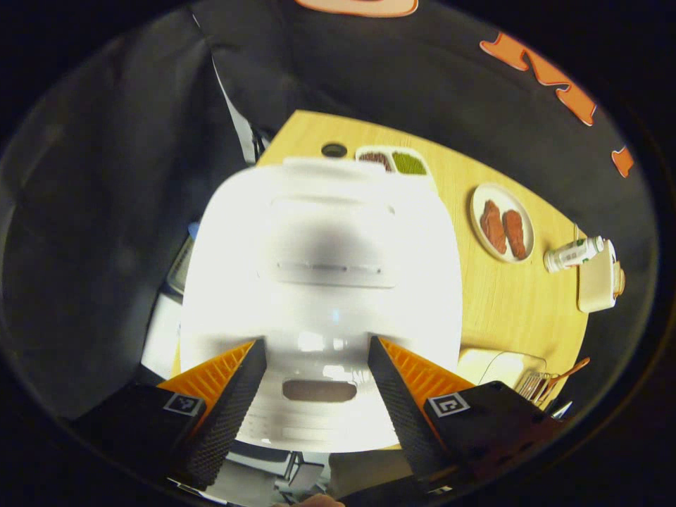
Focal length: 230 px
**Question:** What is the true 3D distance from pixel (x=398, y=217) to pixel (x=363, y=358) (mm)? Roughly is fine.
**Answer:** 133mm

**Question:** please estimate depth for pixel (x=184, y=340)
[mm] Roughly is fine.
**Answer:** 135mm

**Question:** Pixel (x=259, y=152) and pixel (x=347, y=422): which of them is farther from the lens?
**Answer:** Pixel (x=259, y=152)

**Question:** Along the viewing direction, how far away is pixel (x=152, y=267) (mm)? Roughly is fine.
**Answer:** 604mm

